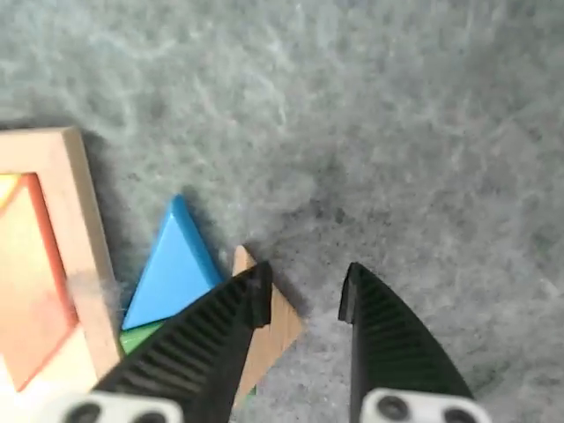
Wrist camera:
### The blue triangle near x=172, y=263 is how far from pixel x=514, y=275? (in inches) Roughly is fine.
4 in.

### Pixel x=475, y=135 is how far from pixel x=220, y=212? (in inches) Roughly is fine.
3 in.

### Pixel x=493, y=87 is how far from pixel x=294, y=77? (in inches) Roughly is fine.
2 in.

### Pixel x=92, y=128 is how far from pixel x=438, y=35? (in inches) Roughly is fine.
4 in.

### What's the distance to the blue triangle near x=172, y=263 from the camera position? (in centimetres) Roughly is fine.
12 cm.

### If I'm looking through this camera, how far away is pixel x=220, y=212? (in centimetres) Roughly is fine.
12 cm.

